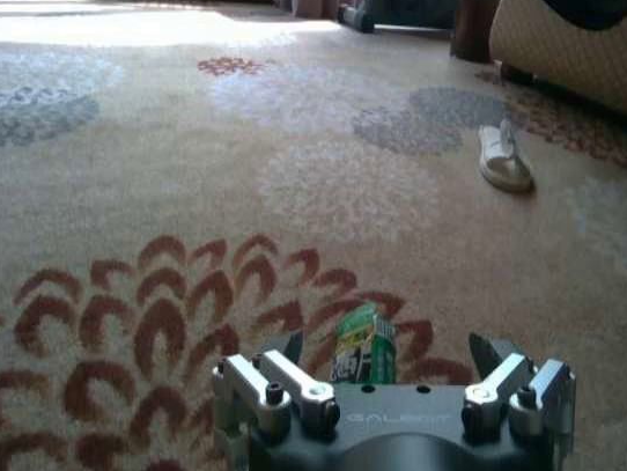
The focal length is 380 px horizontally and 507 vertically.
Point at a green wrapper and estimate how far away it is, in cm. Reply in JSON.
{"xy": [366, 344], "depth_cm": 34.3}
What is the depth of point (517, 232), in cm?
62.1
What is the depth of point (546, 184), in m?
0.781
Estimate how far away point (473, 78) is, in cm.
147.9
